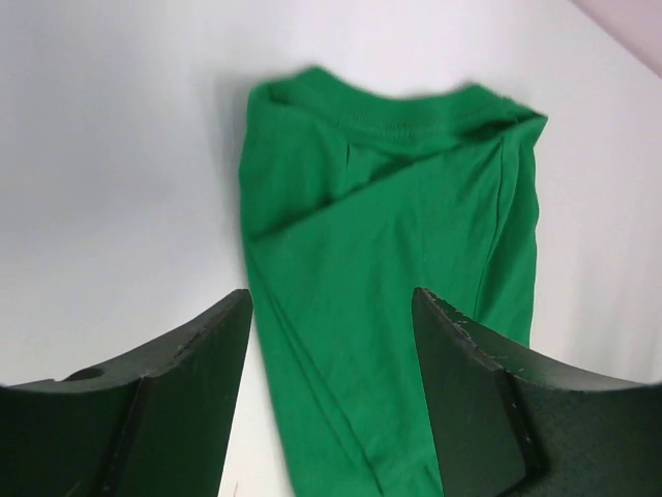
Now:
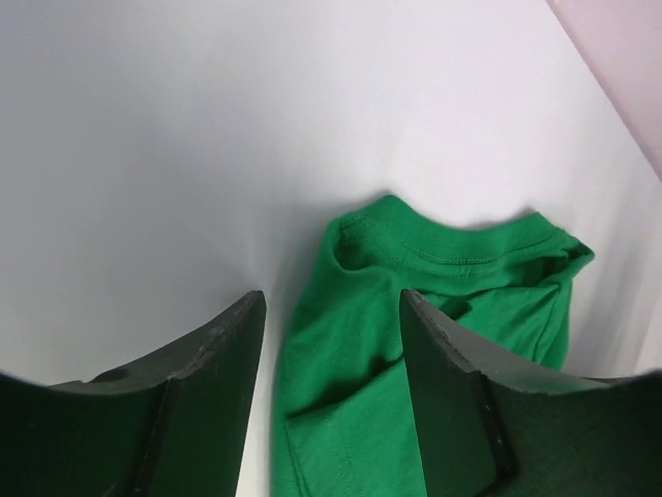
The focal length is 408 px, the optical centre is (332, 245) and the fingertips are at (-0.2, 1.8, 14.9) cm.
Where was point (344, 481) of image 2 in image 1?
[313, 301]
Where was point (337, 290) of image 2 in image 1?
[271, 135]
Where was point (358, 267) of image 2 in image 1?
[293, 125]
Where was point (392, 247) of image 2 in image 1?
[325, 112]
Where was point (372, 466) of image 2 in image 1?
[338, 293]
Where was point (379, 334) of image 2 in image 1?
[320, 176]
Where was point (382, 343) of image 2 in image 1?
[325, 183]
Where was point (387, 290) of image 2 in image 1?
[319, 139]
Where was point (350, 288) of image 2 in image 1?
[281, 133]
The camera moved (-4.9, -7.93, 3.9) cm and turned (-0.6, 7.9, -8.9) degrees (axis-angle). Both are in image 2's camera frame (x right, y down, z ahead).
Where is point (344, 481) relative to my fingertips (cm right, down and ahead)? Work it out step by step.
In image 1: (313, 301)
Lens distortion: small
Corrected for the turn = (313, 301) rotated by (0.6, -7.9, 8.9) degrees = (248, 290)
Parallax in y = 290 - 481 = -191 px
Pixels from centre = 290 - 245 = 45 px
Depth = (focal length * move down - pixels from centre * move ahead) / parallax = (408 * (-7.93) - 45 * 3.9) / (-191) = (-3235.44 - 175.5) / (-191) = -3410.94 / (-191) = 17.9 cm
Right of the camera = (x - centre x) * depth / focal length = (344 - 332) * 17.9 / 408 = 0.5 cm
Down from the camera = (y - centre y) * depth / focal length = (481 - 245) * 17.9 / 408 = 10.4 cm
From the fingertips = (right, down, depth) - fingertips = (0.5, 10.4, 17.9) - (-0.2, 1.8, 14.9) = (0.7, 8.6, 3.0) cm
Between the fingers? no
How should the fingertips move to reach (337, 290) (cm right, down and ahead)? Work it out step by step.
In image 1: (271, 135)
Lens distortion: small
Corrected for the turn = (271, 135) rotated by (0.6, -7.9, 8.9) degrees = (231, 114)
Parallax in y = 114 - 290 = -176 px
Pixels from centre = 114 - 245 = -131 px
Depth = (focal length * move down - pixels from centre * move ahead) / parallax = (408 * (-7.93) - (-131) * 3.9) / (-176) = (-3235.44 - (-510.9)) / (-176) = -2724.54 / (-176) = 15.5 cm
Right of the camera = (x - centre x) * depth / focal length = (337 - 332) * 15.5 / 408 = 0.2 cm
Down from the camera = (y - centre y) * depth / focal length = (290 - 245) * 15.5 / 408 = 1.7 cm
From the fingertips = (right, down, depth) - fingertips = (0.2, 1.7, 15.5) - (-0.2, 1.8, 14.9) = (0.4, -0.1, 0.6) cm
Between the fingers? yes
